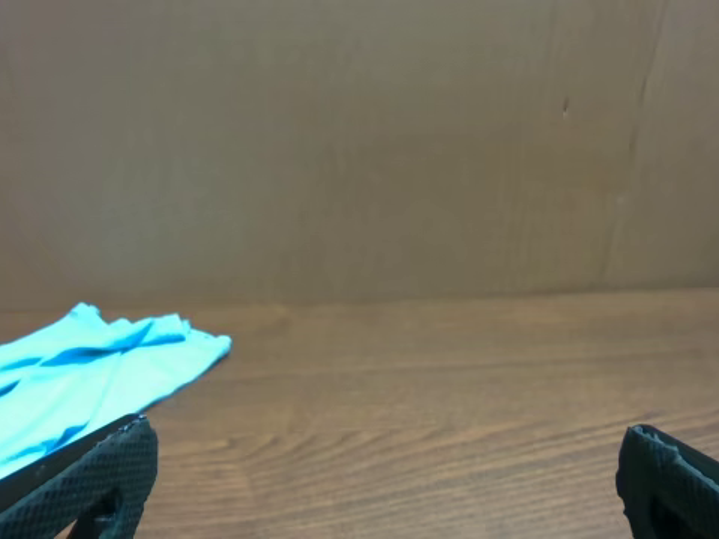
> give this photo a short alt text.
blue cloth on a wooden surface between gripper fingers
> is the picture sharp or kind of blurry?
a bit soft and blurry overall
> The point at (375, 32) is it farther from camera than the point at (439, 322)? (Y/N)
N
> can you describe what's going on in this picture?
a bright blue cloth lies crumpled on a brown wood-grain surface, partly cut off by the left edge. behind it is a plain brownish panel with a few faint marks, and two dark textured gripper fingers poke in from the bottom corners. the rest of the surface is empty.
